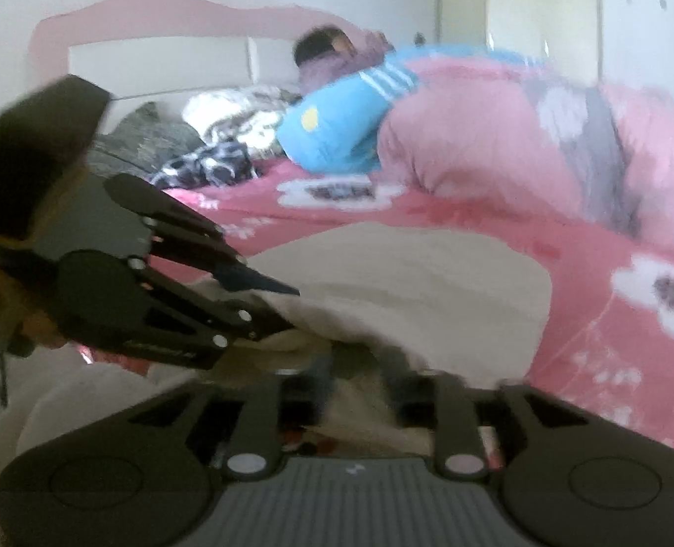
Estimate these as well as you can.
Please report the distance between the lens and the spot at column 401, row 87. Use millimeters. Approximately 613 mm.
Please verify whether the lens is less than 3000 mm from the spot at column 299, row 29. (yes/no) Yes.
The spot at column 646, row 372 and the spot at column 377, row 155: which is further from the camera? The spot at column 377, row 155.
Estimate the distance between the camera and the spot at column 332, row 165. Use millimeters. Approximately 765 mm.
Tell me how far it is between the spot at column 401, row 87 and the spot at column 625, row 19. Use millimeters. Approximately 2165 mm.
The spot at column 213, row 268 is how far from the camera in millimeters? Approximately 224 mm.
